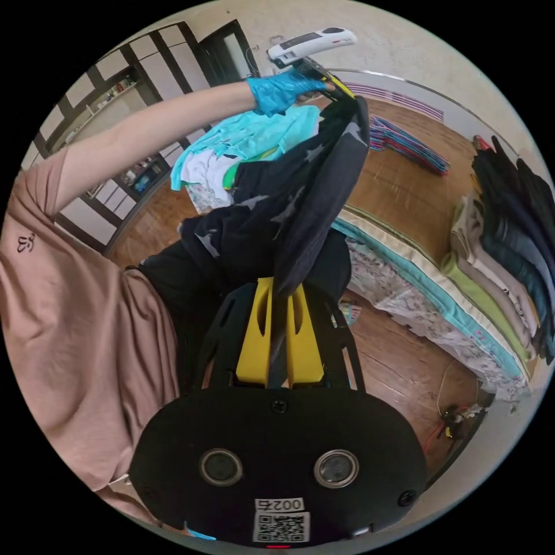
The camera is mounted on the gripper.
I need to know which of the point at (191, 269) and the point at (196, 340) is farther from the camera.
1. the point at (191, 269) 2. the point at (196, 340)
1
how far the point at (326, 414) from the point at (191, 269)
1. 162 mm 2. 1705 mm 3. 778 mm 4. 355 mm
4
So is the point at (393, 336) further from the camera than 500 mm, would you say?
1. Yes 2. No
1
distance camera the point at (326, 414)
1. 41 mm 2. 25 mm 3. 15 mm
1
